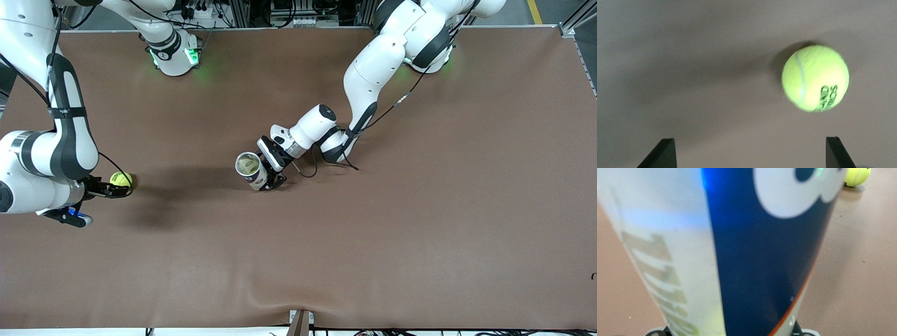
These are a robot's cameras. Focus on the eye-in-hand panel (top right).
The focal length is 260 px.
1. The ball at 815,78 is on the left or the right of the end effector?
right
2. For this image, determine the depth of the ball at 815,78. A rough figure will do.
24 centimetres
